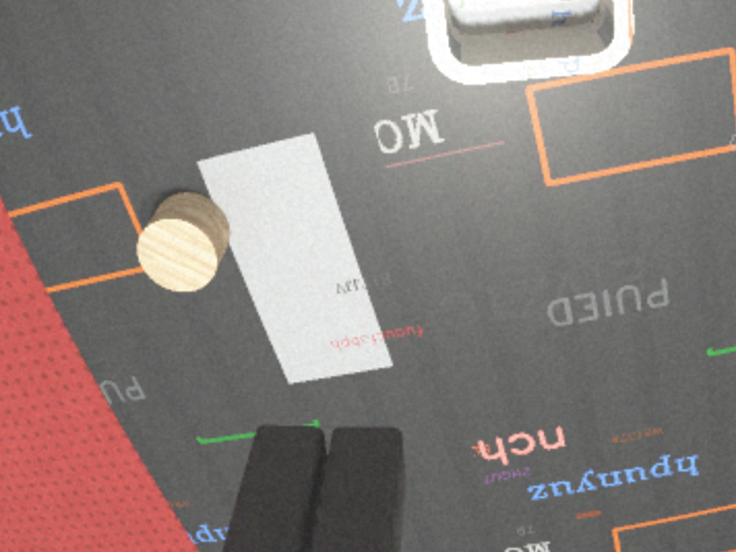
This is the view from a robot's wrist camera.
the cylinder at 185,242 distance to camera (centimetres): 38.8
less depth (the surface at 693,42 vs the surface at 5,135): surface at 693,42
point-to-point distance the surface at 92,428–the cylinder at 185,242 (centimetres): 148.8
